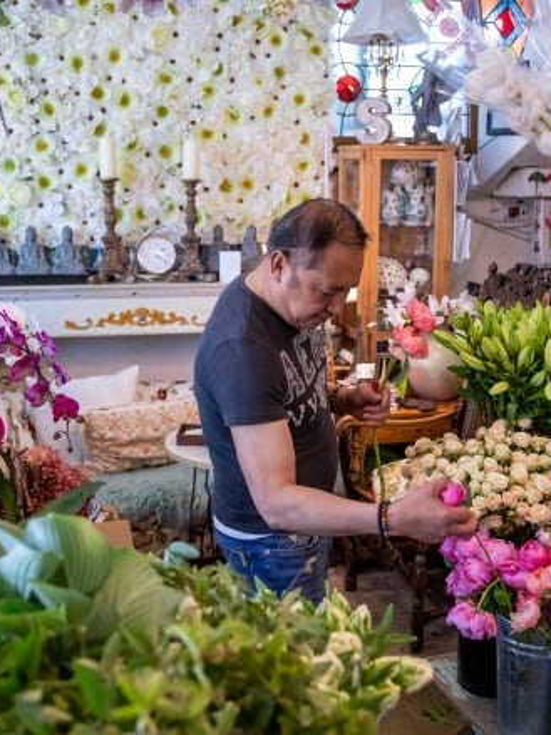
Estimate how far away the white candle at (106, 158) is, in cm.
417.6
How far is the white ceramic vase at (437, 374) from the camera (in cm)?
302.5
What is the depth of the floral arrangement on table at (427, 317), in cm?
229.3
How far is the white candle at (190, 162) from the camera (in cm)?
418.0
